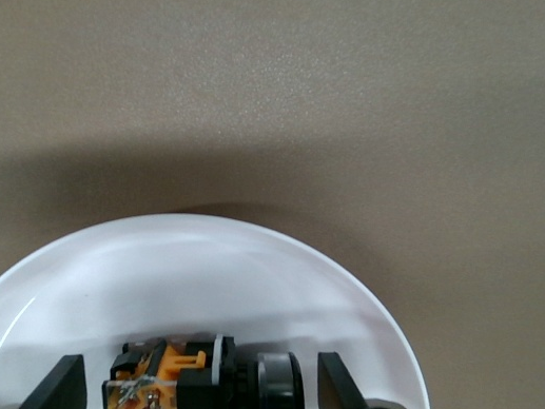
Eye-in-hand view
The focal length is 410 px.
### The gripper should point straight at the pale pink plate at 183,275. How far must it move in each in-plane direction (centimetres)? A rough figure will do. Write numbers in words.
Left one centimetre and up four centimetres.

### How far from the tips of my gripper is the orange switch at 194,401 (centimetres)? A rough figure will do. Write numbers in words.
Three centimetres.

